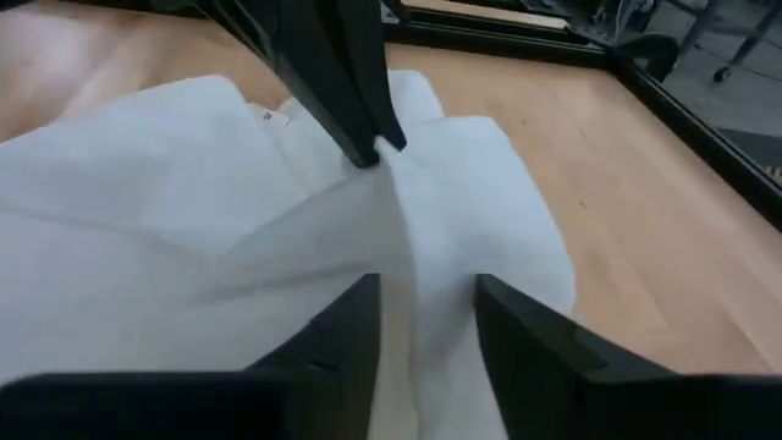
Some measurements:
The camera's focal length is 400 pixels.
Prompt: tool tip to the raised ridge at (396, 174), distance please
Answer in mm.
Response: Approximately 33 millimetres

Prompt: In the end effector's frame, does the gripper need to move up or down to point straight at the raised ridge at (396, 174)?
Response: Up

